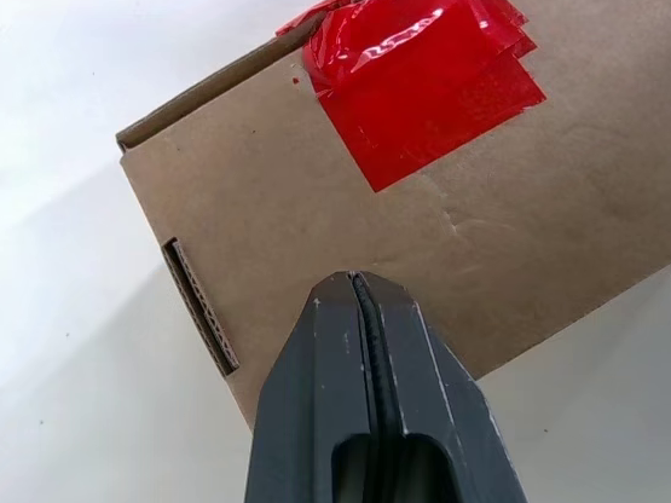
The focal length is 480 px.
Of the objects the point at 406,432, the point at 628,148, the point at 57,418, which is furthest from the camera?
the point at 57,418

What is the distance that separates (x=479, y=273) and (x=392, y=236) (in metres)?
0.019

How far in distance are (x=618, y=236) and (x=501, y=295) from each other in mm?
26

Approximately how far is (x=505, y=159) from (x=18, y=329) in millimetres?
165

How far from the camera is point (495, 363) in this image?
9.4 cm

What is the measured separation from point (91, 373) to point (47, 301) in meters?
0.032

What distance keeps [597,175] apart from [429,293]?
1.67 inches

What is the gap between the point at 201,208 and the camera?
4.29 inches

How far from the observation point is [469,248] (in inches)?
3.87

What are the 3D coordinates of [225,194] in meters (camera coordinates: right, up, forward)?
(-0.026, 0.013, 0.109)

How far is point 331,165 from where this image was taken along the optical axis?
10.8cm

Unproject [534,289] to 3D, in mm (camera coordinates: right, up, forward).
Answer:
(40, -8, 95)

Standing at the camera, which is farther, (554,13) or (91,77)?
(91,77)

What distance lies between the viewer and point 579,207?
97 millimetres

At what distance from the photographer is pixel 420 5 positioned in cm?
11.4

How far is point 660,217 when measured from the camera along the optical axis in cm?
9.5

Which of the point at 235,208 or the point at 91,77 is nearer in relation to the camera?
the point at 235,208

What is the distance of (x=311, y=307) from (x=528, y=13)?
86 mm

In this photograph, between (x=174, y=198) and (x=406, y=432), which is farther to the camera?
(x=174, y=198)

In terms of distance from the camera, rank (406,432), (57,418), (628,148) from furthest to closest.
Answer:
(57,418)
(628,148)
(406,432)

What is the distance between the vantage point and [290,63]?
116 mm

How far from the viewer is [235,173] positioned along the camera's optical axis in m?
0.111

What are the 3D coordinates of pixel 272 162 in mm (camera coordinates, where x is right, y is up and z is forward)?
(-15, 21, 110)
